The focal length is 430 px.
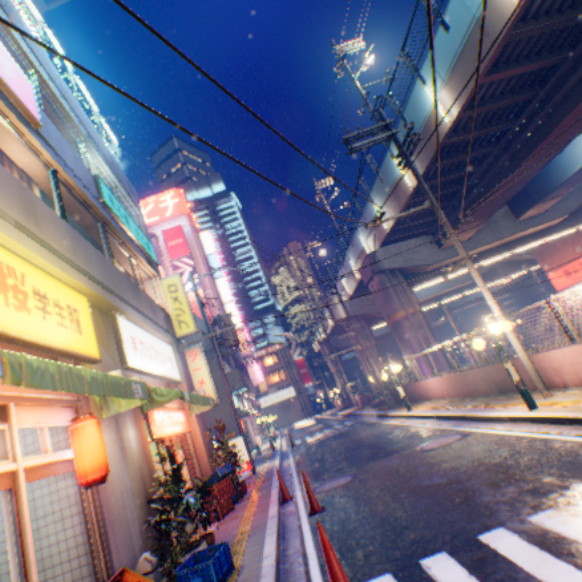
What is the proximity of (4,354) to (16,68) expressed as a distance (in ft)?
23.2

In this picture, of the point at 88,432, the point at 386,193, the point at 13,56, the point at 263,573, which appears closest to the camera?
the point at 88,432

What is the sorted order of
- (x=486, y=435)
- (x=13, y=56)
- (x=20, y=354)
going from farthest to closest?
(x=486, y=435)
(x=13, y=56)
(x=20, y=354)

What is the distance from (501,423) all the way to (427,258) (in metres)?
17.5

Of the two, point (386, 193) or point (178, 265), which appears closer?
point (386, 193)

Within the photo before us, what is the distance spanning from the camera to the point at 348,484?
11540 mm

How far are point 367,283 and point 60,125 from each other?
2360 cm

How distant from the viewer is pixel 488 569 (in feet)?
16.5

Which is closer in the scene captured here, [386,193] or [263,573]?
[263,573]

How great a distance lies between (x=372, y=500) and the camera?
927cm

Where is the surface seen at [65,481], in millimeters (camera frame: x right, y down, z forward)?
(-3549, 2956, 6537)

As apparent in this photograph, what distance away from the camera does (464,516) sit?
674 cm

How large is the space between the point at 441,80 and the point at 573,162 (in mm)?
11861

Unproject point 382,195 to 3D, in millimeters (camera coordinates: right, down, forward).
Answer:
(5047, -5557, 24766)

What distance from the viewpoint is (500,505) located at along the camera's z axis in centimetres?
668

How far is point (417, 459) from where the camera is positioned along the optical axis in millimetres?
11591

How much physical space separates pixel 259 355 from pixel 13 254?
6949 centimetres

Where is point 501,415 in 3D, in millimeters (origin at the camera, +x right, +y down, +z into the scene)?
(5350, 3140, 12141)

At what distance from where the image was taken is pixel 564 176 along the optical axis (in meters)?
24.3

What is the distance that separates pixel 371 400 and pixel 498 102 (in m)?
28.6

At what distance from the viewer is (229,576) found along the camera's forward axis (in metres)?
6.93

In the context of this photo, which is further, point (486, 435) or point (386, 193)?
point (386, 193)

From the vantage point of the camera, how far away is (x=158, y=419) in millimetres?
10805
